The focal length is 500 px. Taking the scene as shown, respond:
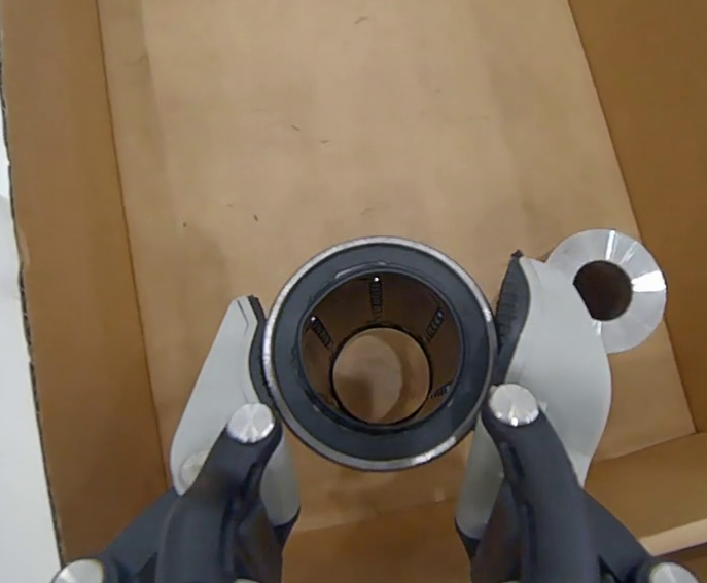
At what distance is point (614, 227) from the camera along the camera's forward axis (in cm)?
19.1

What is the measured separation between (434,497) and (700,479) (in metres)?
0.089

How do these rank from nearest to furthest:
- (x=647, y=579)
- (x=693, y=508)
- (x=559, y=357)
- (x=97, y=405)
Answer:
(x=647, y=579) → (x=559, y=357) → (x=693, y=508) → (x=97, y=405)

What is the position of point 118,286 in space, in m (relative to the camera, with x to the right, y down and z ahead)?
(-0.084, -0.002, 0.182)

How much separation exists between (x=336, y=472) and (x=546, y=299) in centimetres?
11.4

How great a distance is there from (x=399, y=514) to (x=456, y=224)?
0.112 meters

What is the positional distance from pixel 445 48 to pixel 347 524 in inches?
7.67

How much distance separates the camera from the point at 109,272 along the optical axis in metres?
0.177

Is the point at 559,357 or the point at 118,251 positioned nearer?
the point at 559,357

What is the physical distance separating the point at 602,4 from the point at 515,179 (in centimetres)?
7.8

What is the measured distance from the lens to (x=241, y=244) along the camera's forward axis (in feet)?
0.647

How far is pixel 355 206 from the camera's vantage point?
0.198m

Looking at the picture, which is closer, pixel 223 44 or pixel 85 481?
pixel 85 481

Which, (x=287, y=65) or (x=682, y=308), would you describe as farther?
(x=287, y=65)

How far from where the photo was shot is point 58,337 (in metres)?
0.140

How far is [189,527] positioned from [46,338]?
0.087 meters

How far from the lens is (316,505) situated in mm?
180

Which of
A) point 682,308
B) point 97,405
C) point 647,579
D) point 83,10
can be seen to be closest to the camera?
point 647,579

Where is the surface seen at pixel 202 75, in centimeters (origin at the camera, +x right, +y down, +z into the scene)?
(-6.3, -8.9, 20.8)

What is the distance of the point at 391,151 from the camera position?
0.201 m

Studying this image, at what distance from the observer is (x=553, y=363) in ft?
0.312

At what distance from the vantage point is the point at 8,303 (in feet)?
0.415

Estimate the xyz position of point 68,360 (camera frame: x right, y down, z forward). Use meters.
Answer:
(-0.080, 0.019, 0.143)
